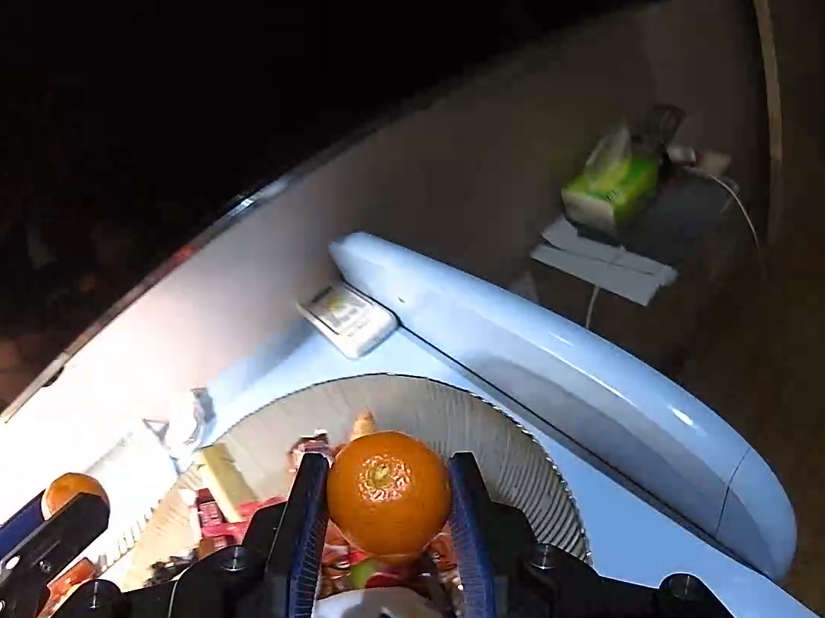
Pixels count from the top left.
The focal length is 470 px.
Query: Estimate the orange at pixel (387, 486)'s real width, not how big it looks in the image.
Result: around 31mm
Query: In this picture, how far from the camera is the orange at pixel (387, 486)?
Result: around 106mm
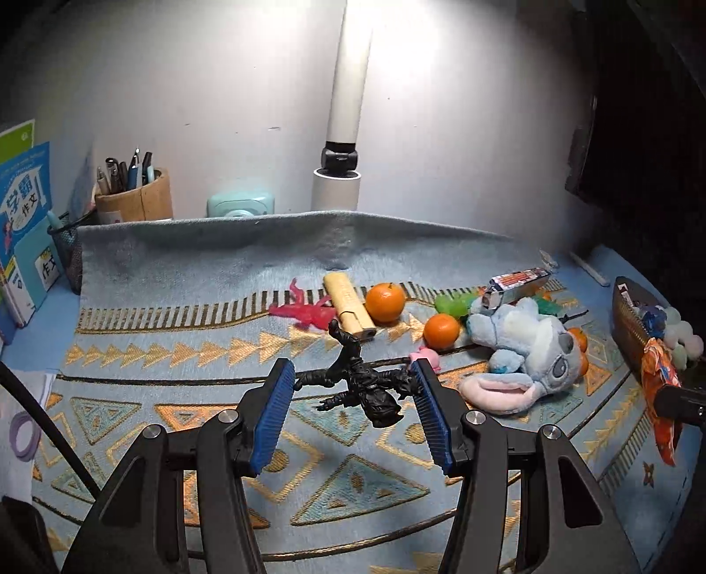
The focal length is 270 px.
Query: Estimate the tangerine at pixel (386, 300)'s real width, not how big it looks in the image.
Result: around 33mm
Query: In this picture, how far from the camera is the plush rabbit at pixel (538, 359)?
Result: around 189mm
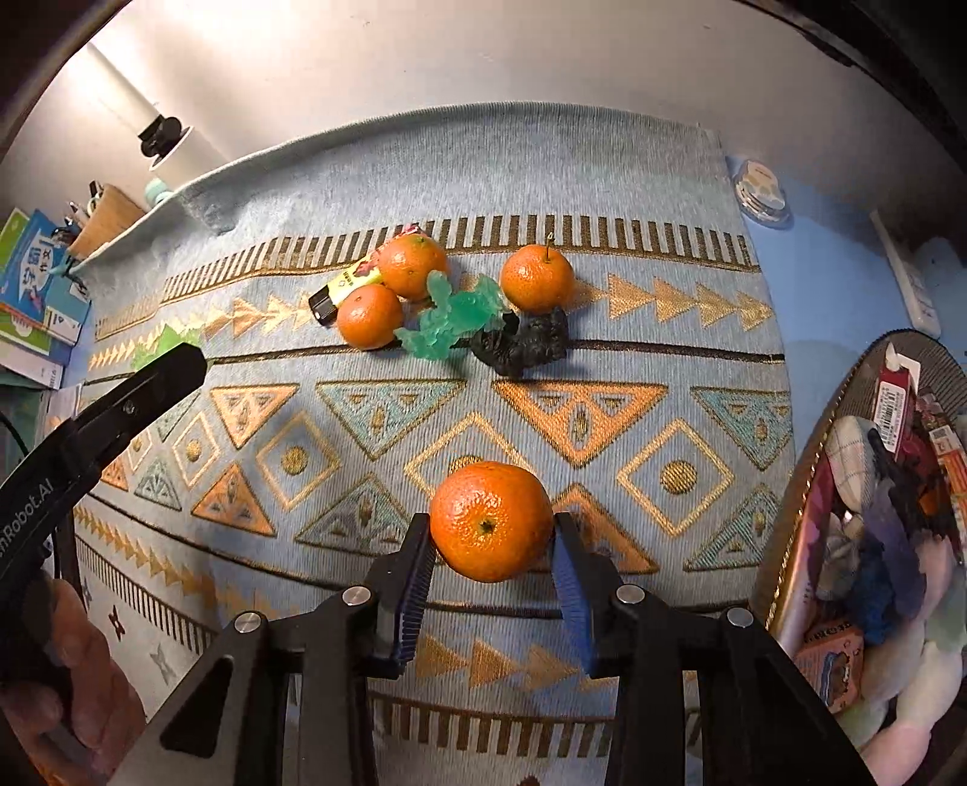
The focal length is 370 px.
Query: In this picture, how far from the camera is the orange at pixel (491, 517)?
Result: around 104mm
